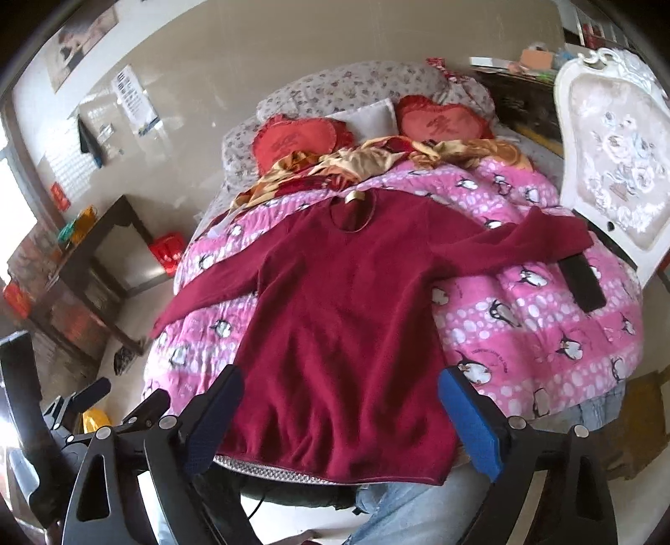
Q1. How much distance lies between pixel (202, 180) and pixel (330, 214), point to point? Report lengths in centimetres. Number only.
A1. 130.6

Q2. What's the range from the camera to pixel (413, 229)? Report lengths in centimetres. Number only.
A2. 44.1

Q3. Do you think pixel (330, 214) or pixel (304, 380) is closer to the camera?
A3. pixel (304, 380)

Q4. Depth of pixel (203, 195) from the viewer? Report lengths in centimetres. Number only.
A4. 141.9

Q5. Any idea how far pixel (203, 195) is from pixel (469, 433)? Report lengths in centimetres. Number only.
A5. 177.0

